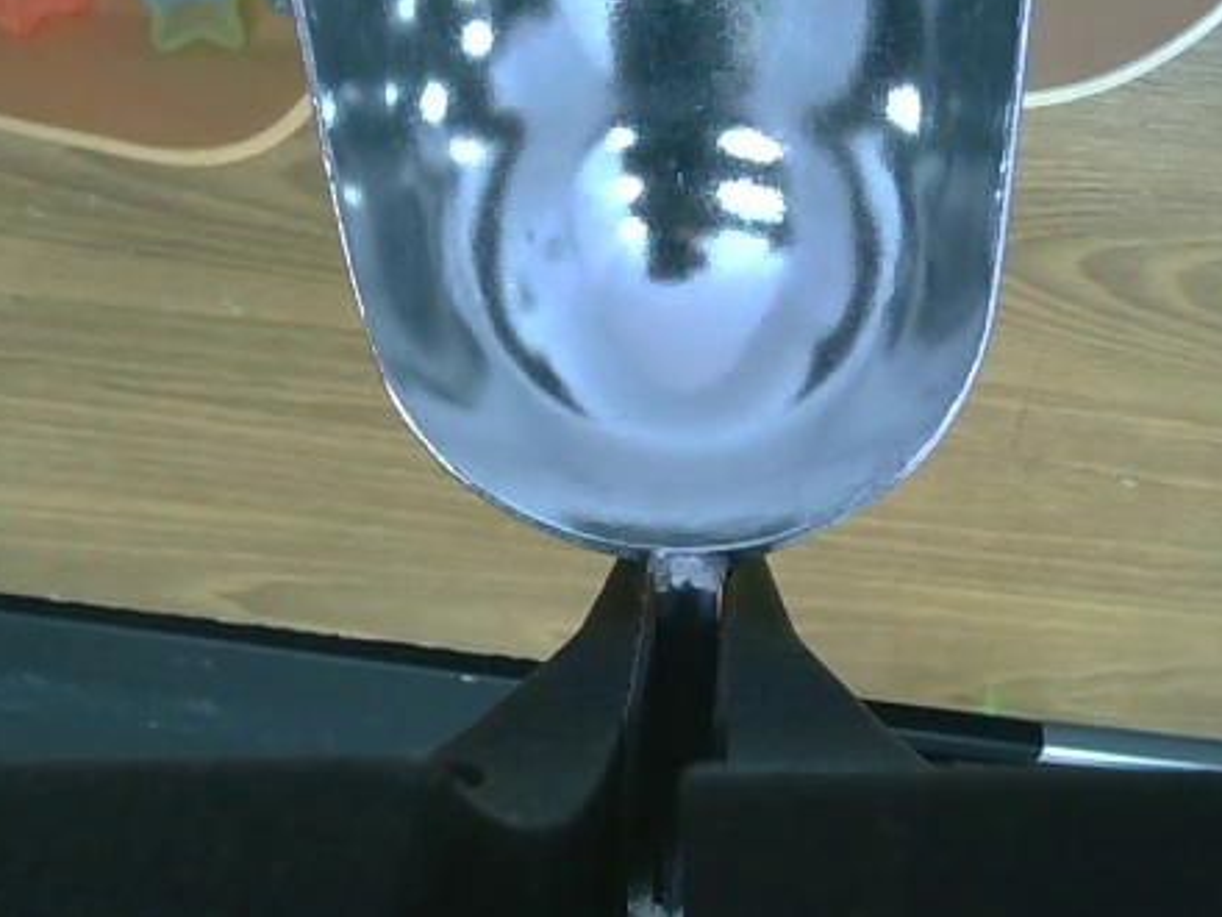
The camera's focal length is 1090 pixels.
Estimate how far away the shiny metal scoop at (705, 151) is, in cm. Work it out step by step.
Real size ≈ 6.0 cm
Edges: (326, 151), (1012, 151)
Size in the image = 1012 - 326 = 686 px
Depth = focal length × real size / size in the image = 1090 × 6.0 / 686 = 9.5 cm
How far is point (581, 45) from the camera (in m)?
0.087
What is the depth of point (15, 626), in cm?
37.9
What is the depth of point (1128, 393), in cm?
26.2
